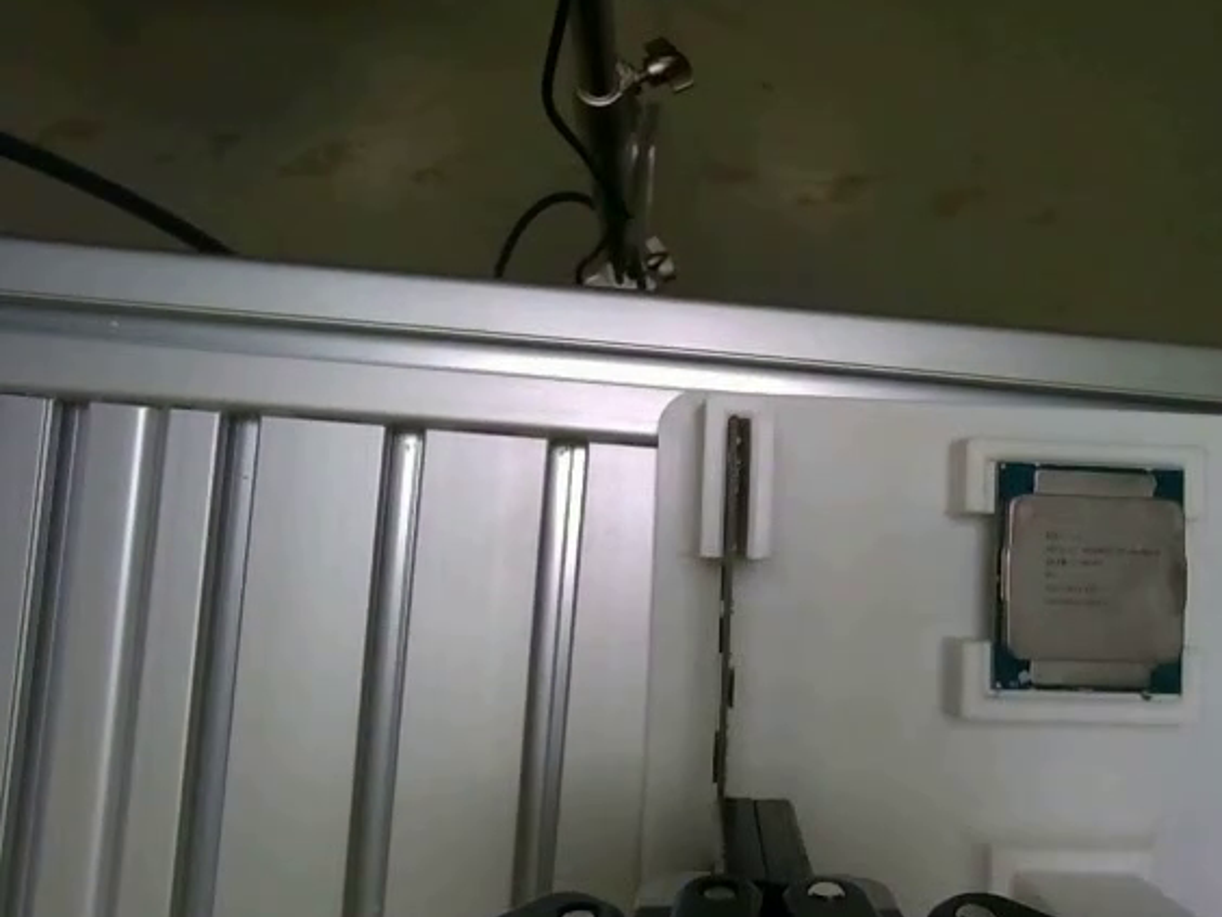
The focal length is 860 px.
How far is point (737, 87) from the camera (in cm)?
111.8
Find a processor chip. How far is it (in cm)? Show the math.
Pixel: (1090, 549)
Edges: (1087, 690), (1094, 467)
Size in pixels = √((1094 − 1087)² + (690 − 467)²) = 223 px
True size ≈ 5.1 cm
Distance = focal length × true size / size in pixels = 860 × 5.1 / 223 = 19.7 cm
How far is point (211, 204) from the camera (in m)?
1.06
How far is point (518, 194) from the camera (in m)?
1.08
